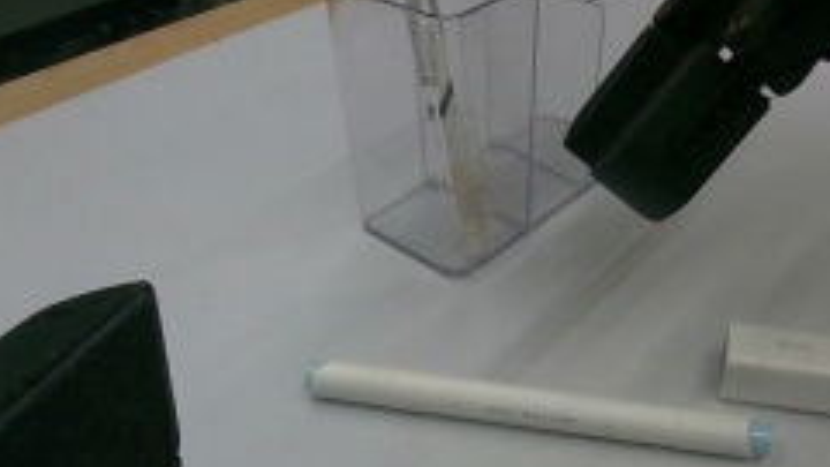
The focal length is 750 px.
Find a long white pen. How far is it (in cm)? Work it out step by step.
Position in the image: (710, 434)
Opposite edges: (308, 378), (771, 440)
Span in the image = √((771 − 308)² + (440 − 378)²) = 467 px
Real span ≈ 14.5 cm
Depth = focal length × real span ÷ span in the image = 750 × 14.5 ÷ 467 = 23.3 cm
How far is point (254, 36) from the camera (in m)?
0.468
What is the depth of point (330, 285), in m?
0.293
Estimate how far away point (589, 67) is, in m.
0.287
